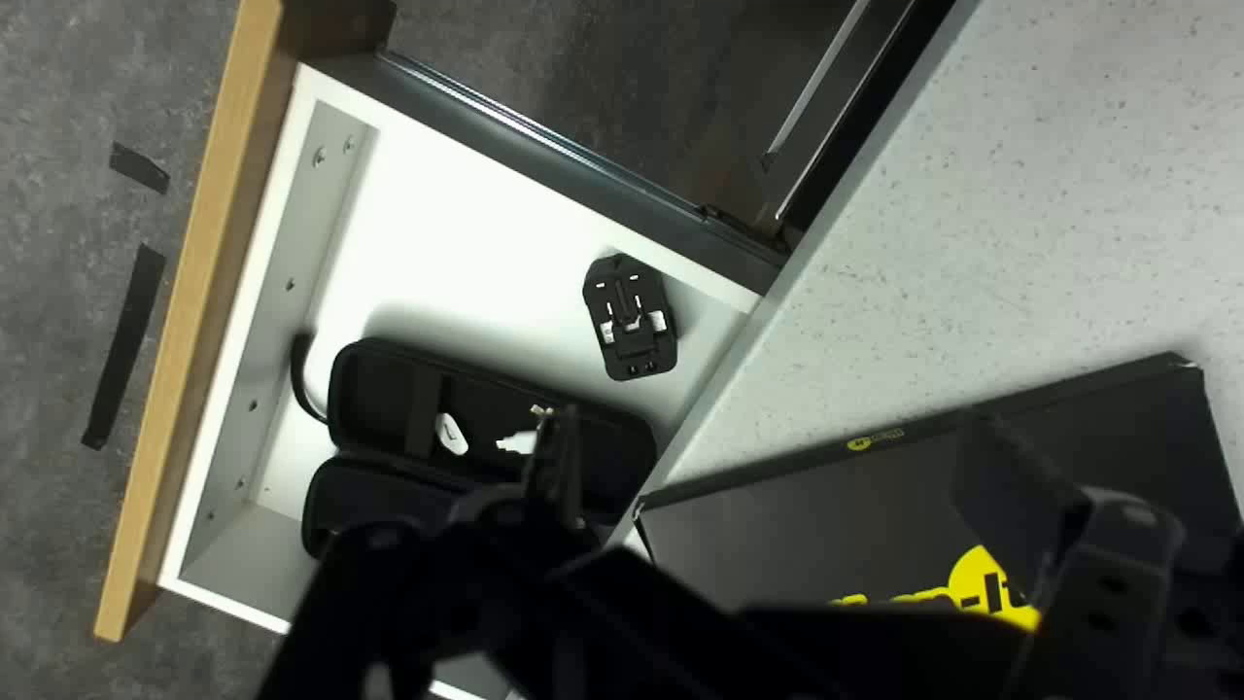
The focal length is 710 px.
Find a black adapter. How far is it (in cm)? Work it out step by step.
Position in the image: (631, 319)
Edges: (593, 326), (670, 304)
Size in pixels = √((670 - 593)² + (326 - 304)²) = 80 px
Actual size ≈ 5.3 cm
Depth = focal length × actual size / size in pixels = 710 × 5.3 / 80 = 47.0 cm
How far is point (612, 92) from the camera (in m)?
1.115
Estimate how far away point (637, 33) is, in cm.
107.8
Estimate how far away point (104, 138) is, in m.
1.206
